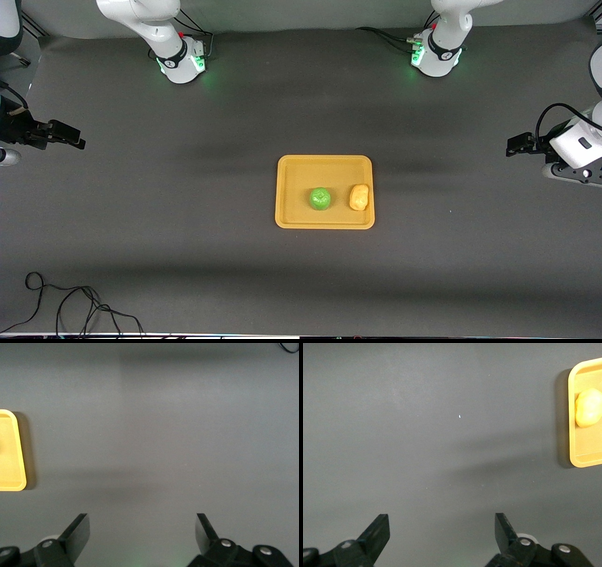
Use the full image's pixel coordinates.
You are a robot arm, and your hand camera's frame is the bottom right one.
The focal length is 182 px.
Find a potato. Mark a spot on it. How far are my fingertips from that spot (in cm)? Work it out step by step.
Where the fingertips would meet: pixel (442, 525), depth ≈ 16.4 cm
Potato: pixel (588, 407), depth ≈ 42.5 cm
Ahead = object depth - fingertip depth = 42.5 - 16.4 = 26.1 cm
Right of the fingertips ≈ 32.9 cm
Down from the fingertips ≈ -17.9 cm
Distance = √(ahead² + right² + down²) = √(26.1² + 32.9² + (-17.9)²) = 45.7 cm
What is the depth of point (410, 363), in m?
0.432
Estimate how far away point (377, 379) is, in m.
0.439
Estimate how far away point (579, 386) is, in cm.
45.3
